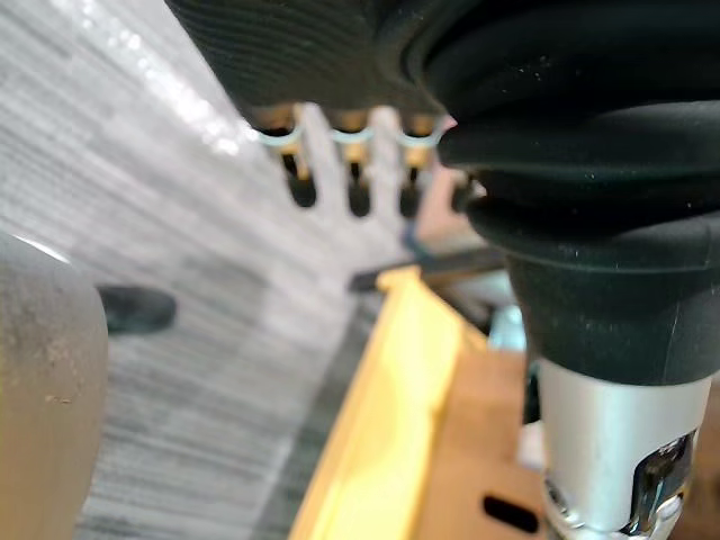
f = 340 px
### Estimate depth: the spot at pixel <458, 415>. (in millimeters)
505 mm.

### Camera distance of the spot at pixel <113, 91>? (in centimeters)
Depth: 48.5 cm.

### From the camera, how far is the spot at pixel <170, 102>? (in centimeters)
About 53.0 cm.

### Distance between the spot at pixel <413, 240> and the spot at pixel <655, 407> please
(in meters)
I get 0.658 m.

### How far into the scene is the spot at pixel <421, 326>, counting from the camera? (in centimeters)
Depth: 52.1 cm.

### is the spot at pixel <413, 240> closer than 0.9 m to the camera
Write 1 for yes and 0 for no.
1

